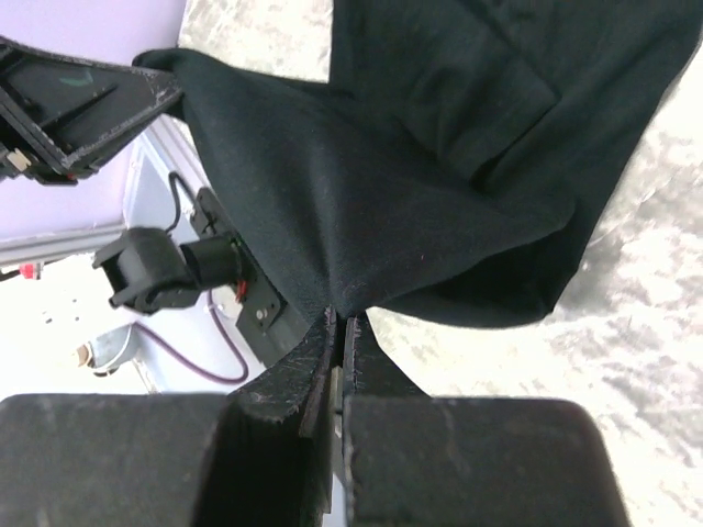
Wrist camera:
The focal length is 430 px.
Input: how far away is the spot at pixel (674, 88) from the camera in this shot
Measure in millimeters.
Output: 230 millimeters
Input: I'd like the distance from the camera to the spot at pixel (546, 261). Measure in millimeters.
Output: 286 millimeters
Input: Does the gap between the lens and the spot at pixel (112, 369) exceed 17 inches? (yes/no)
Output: yes
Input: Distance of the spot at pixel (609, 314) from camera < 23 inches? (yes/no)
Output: yes
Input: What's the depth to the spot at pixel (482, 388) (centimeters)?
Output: 35.2 centimeters
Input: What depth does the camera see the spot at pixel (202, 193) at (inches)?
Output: 22.0 inches
